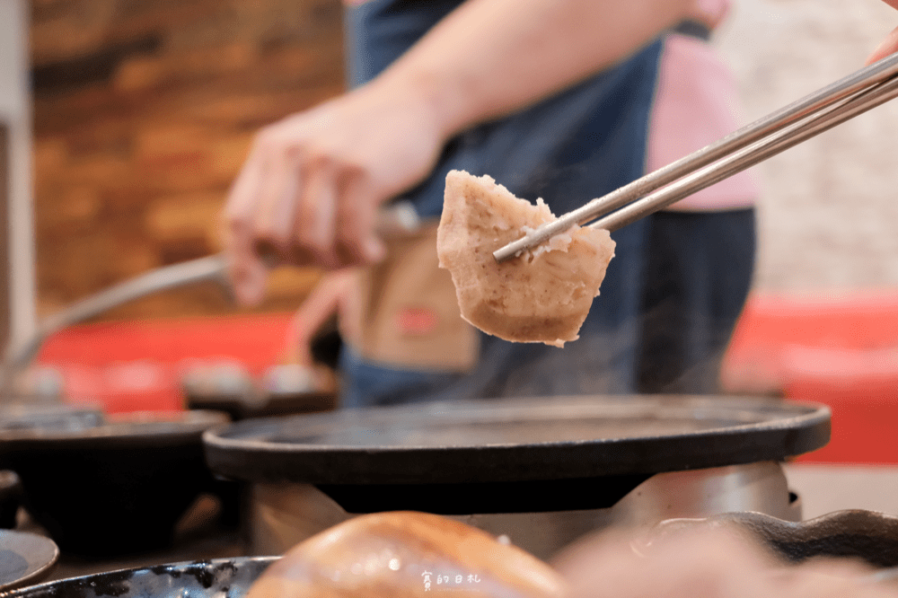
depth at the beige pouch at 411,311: 96 centimeters
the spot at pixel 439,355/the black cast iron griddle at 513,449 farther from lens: the spot at pixel 439,355
